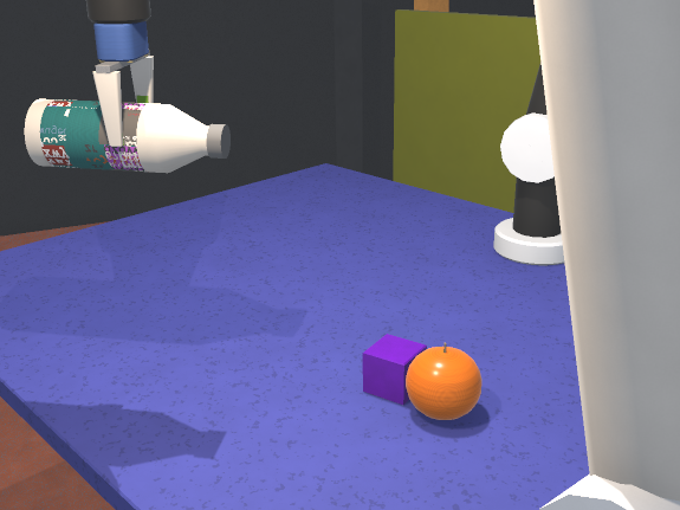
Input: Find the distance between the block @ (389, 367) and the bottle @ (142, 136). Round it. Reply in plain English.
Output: Close to 34 centimetres.
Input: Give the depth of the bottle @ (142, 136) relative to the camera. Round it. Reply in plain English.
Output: 67 centimetres from the camera.
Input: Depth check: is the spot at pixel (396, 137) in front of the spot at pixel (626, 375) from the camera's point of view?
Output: no
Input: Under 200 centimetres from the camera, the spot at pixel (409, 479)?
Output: yes
